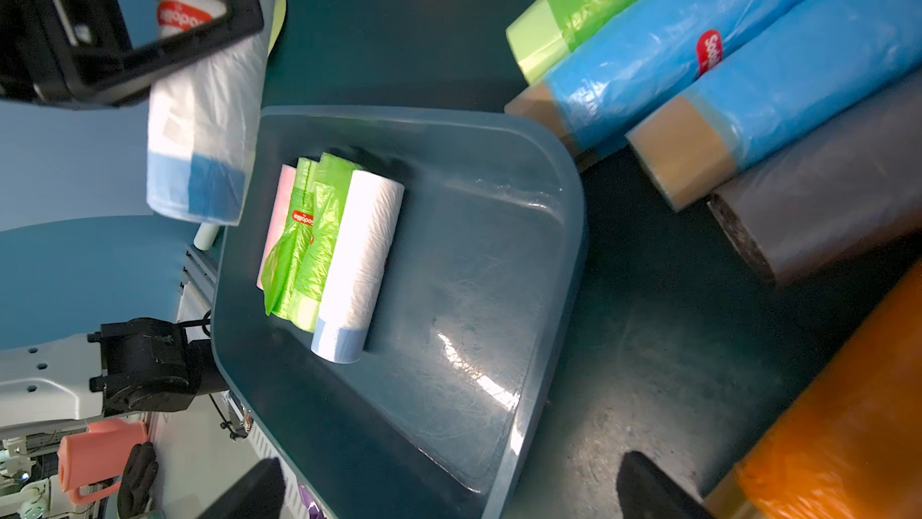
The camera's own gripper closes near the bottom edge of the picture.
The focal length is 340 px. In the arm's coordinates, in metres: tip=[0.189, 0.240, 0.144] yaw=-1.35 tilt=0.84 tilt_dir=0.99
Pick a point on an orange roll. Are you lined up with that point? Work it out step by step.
Orange roll: pixel (829, 473)
Spot straight below the gripper: (584, 403)
Gap right in the image: about 0.090 m
Gap up in the image: about -0.005 m
Image right, in the arm's axes = (cos(yaw), sin(yaw)) = (cos(-1.35), sin(-1.35)) = (0.219, -0.976)
Image up, in the arm's axes = (-sin(yaw), cos(yaw)) = (0.976, 0.219)
Move = gap right * image right + gap up * image up = 0.090 * (0.219, -0.976) + (-0.005) * (0.976, 0.219) = (0.015, -0.089) m
Target = tip + move = (0.189, 0.240) + (0.015, -0.089) = (0.204, 0.151) m
Distance to move = sqrt(0.015^2 + (-0.089)^2) = 0.090 m
Lined up (within 0.02 m)? 0.090 >= 0.02, so no
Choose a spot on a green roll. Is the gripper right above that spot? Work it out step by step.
Green roll: pixel (333, 173)
Spot straight below the gripper: (584, 403)
Gap right in the image: about -0.185 m
Gap up in the image: about 0.162 m
Image right, in the arm's axes = (cos(yaw), sin(yaw)) = (cos(-1.35), sin(-1.35)) = (0.219, -0.976)
Image up, in the arm's axes = (-sin(yaw), cos(yaw)) = (0.976, 0.219)
Move = gap right * image right + gap up * image up = -0.185 * (0.219, -0.976) + 0.162 * (0.976, 0.219) = (0.118, 0.216) m
Target = tip + move = (0.189, 0.240) + (0.118, 0.216) = (0.307, 0.456) m
Distance to move = sqrt(0.118^2 + 0.216^2) = 0.246 m
Lined up (within 0.02 m)? 0.246 >= 0.02, so no
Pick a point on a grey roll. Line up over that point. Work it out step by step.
Grey roll: pixel (829, 199)
Spot straight below the gripper: (584, 403)
Gap right in the image: about 0.096 m
Gap up in the image: about 0.085 m
Image right, in the arm's axes = (cos(yaw), sin(yaw)) = (cos(-1.35), sin(-1.35)) = (0.219, -0.976)
Image up, in the arm's axes = (-sin(yaw), cos(yaw)) = (0.976, 0.219)
Move = gap right * image right + gap up * image up = 0.096 * (0.219, -0.976) + 0.085 * (0.976, 0.219) = (0.104, -0.075) m
Target = tip + move = (0.189, 0.240) + (0.104, -0.075) = (0.293, 0.165) m
Distance to move = sqrt(0.104^2 + (-0.075)^2) = 0.128 m
Lined up to begin with (within 0.02 m)? 0.128 >= 0.02, so no
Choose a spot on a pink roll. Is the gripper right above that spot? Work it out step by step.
Pink roll: pixel (286, 184)
Spot straight below the gripper: (584, 403)
Gap right in the image: about -0.271 m
Gap up in the image: about 0.176 m
Image right, in the arm's axes = (cos(yaw), sin(yaw)) = (cos(-1.35), sin(-1.35)) = (0.219, -0.976)
Image up, in the arm's axes = (-sin(yaw), cos(yaw)) = (0.976, 0.219)
Move = gap right * image right + gap up * image up = -0.271 * (0.219, -0.976) + 0.176 * (0.976, 0.219) = (0.112, 0.303) m
Target = tip + move = (0.189, 0.240) + (0.112, 0.303) = (0.301, 0.543) m
Distance to move = sqrt(0.112^2 + 0.303^2) = 0.323 m
Lined up (within 0.02 m)? 0.323 >= 0.02, so no
